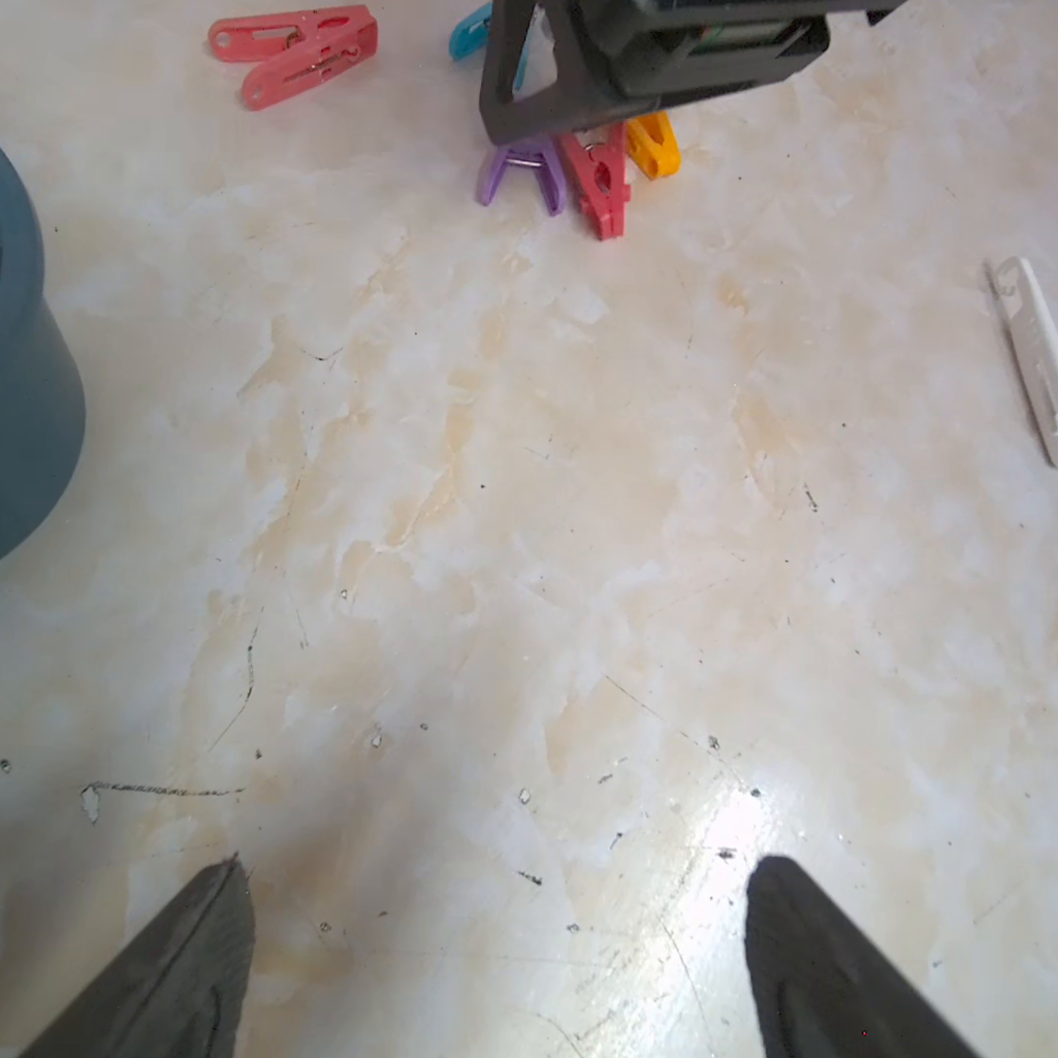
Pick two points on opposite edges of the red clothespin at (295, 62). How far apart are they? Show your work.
True size ~ 2.7 cm
Opposite edges: (290, 13), (299, 92)
Size in pixels = sqrt((299 - 290)**2 + (92 - 13)**2) = 80 px
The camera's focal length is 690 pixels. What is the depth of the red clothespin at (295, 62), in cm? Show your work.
Depth = focal length * true size / size in pixels = 690 * 2.7 / 80 = 23.3 cm
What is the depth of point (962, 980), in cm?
18.1
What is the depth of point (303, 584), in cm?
18.4
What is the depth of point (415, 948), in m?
0.160
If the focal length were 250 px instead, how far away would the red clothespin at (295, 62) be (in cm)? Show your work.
Depth = focal length * true size / size in pixels = 250 * 2.7 / 80 = 8.4 cm
